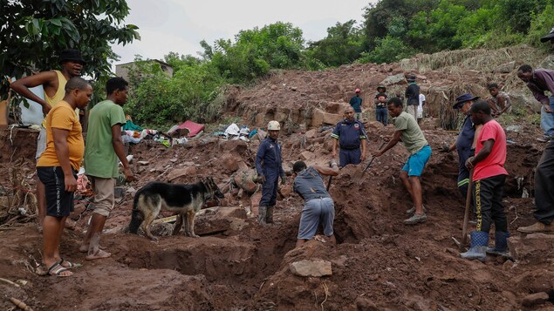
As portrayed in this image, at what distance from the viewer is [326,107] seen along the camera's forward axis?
15.5 meters

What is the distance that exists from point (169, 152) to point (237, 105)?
5462 mm

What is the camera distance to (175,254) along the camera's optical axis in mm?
5422

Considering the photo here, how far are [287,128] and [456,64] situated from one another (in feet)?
25.5

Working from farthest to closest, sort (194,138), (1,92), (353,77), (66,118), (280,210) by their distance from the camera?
1. (353,77)
2. (194,138)
3. (280,210)
4. (1,92)
5. (66,118)

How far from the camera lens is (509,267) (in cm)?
437

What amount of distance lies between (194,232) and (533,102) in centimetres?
1121

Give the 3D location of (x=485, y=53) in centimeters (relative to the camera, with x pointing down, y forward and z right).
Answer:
(-414, 1714, 845)

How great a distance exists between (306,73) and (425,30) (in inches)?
408

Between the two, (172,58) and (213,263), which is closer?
(213,263)

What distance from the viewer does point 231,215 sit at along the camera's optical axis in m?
7.32

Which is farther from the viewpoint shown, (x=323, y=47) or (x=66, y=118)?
(x=323, y=47)

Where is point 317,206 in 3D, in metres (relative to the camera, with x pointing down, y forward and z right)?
(0.67, 5.57, 0.53)

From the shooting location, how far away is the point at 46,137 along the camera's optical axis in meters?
4.13

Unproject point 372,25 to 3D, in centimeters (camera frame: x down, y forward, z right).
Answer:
(-899, 2925, 664)

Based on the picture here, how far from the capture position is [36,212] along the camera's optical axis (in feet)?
19.2

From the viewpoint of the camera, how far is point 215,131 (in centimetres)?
1672

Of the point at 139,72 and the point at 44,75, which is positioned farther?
the point at 139,72

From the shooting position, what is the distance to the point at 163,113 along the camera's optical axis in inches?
757

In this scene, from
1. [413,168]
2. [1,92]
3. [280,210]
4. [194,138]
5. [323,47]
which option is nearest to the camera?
[1,92]

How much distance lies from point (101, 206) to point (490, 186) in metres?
4.25

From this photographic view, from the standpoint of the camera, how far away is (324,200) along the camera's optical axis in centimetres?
561

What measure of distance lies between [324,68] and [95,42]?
20.8 m
